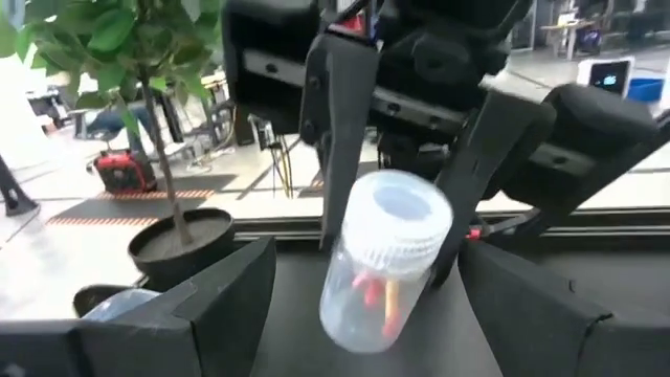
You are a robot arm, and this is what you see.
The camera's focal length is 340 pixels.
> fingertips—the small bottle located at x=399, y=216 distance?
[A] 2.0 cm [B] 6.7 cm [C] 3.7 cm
A
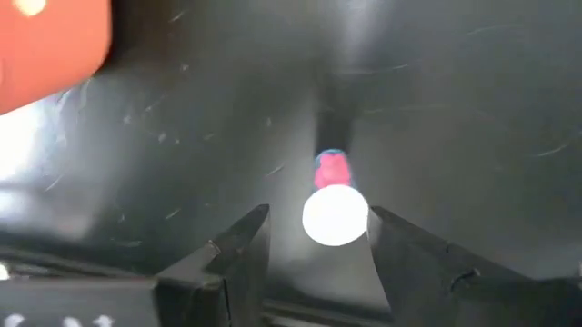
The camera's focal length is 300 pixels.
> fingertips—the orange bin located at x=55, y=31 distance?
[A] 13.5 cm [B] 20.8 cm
A
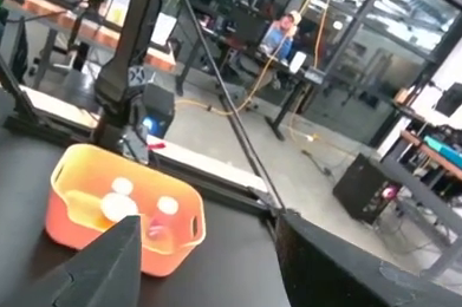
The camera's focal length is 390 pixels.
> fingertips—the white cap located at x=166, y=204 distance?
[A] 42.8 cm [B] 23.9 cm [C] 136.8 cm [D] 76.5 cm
A
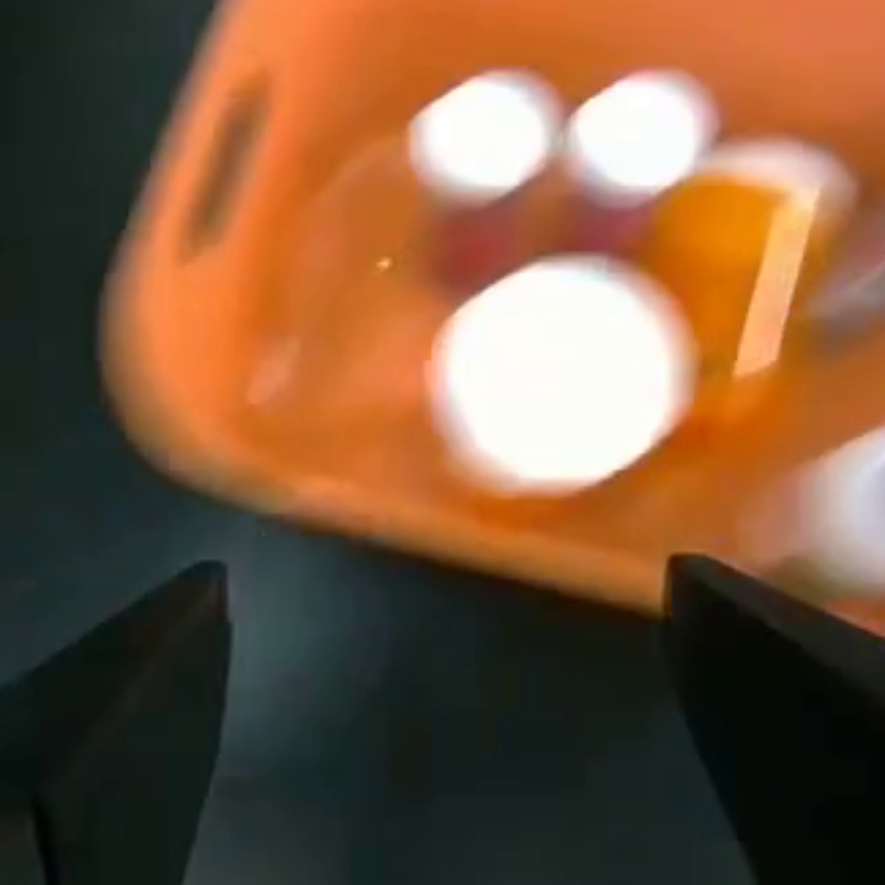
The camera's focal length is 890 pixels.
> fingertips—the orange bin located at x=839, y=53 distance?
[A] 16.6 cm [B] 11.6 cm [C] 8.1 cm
A
